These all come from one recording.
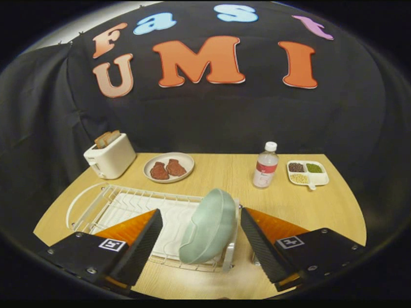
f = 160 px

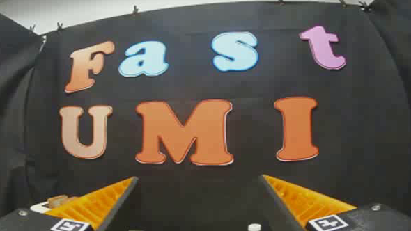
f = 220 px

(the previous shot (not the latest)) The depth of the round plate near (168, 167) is 62.8 cm.
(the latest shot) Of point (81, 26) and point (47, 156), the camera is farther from point (81, 26).
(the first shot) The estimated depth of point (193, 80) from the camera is 56.6 cm.
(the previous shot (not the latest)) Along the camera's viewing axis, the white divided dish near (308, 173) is 51.0 cm out.
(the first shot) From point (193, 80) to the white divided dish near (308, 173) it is 61.8 cm.
